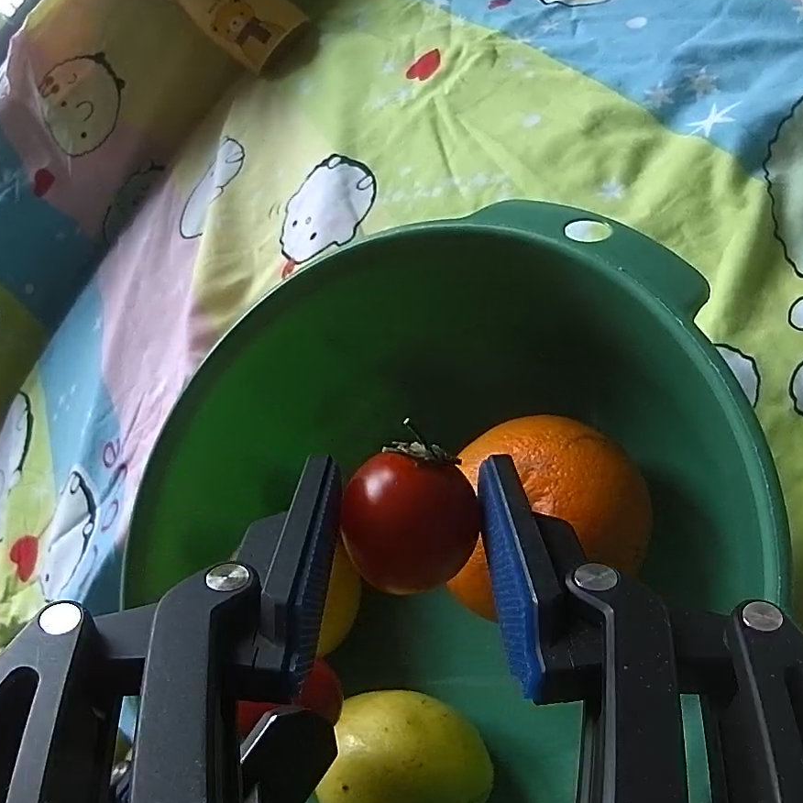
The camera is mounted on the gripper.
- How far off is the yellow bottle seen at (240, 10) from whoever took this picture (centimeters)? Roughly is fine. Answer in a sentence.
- The yellow bottle seen at (240, 10) appears at a camera distance of 39 cm.
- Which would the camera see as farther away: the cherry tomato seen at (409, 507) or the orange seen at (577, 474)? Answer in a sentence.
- Of the cherry tomato seen at (409, 507) and the orange seen at (577, 474), the one sitting further away is the orange.
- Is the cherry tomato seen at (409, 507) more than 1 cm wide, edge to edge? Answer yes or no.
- Yes
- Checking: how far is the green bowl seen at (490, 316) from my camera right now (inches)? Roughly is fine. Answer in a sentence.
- The distance between the lens and the green bowl seen at (490, 316) is 7 in.
